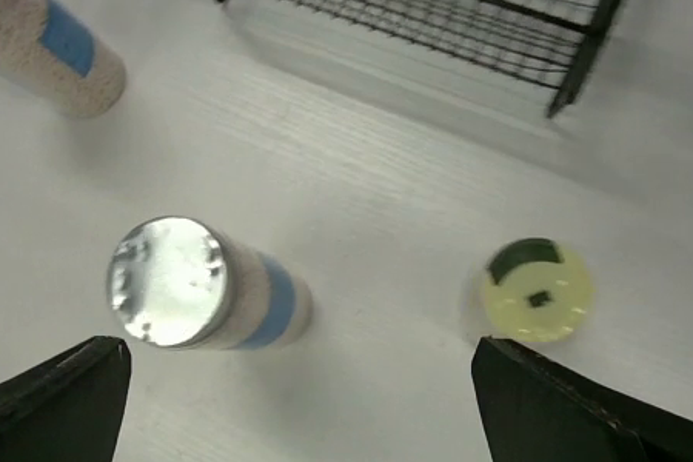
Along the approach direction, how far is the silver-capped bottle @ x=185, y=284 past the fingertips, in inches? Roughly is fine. about 3 inches
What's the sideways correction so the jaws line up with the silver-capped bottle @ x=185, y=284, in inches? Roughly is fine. left: 2 inches
